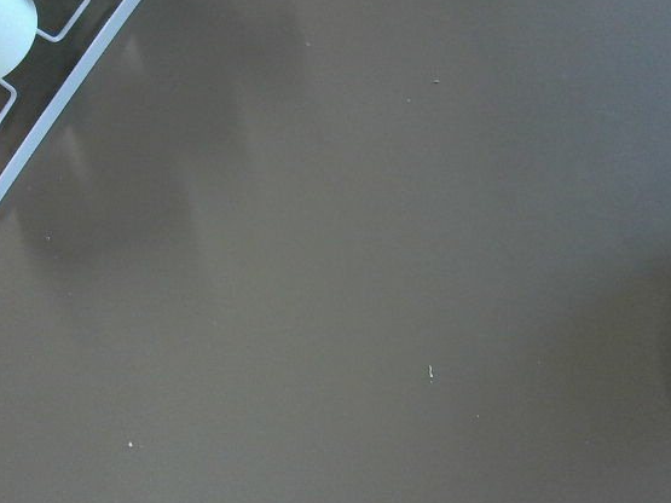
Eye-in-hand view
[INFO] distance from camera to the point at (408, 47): 37.7 cm
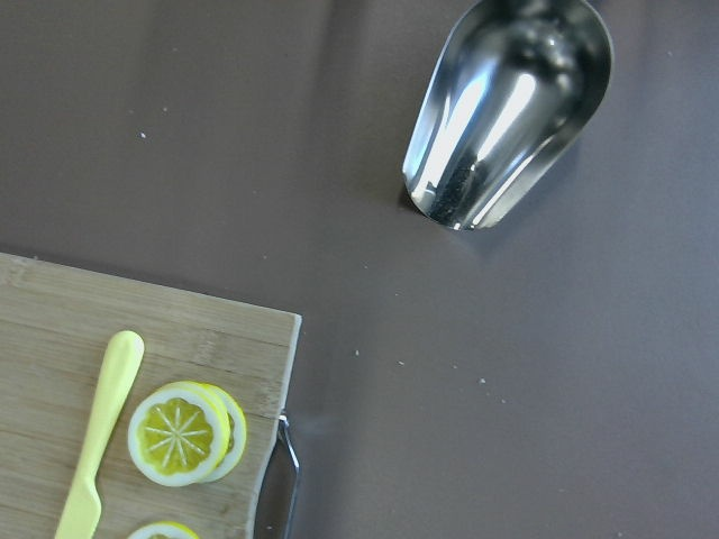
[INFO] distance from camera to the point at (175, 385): 29.4 cm
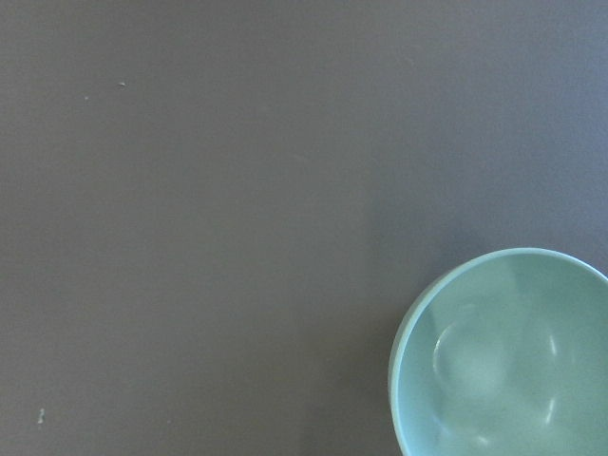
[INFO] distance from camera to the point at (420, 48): 27.2 cm
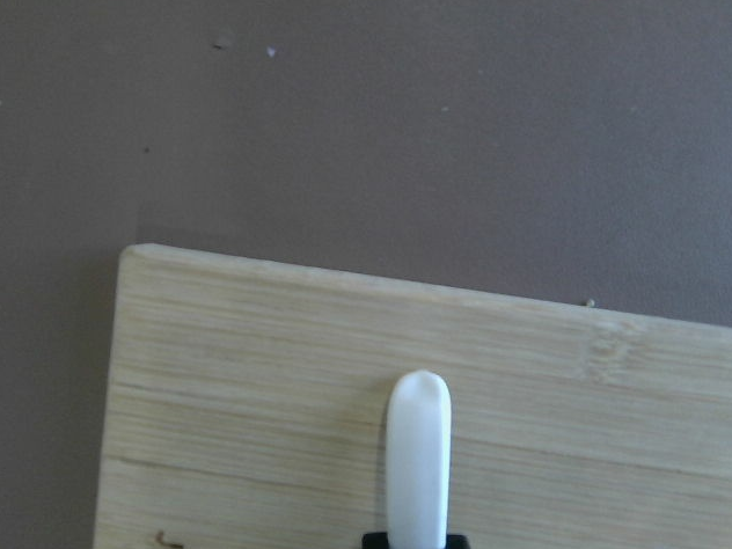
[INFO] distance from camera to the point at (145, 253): 15.6 cm
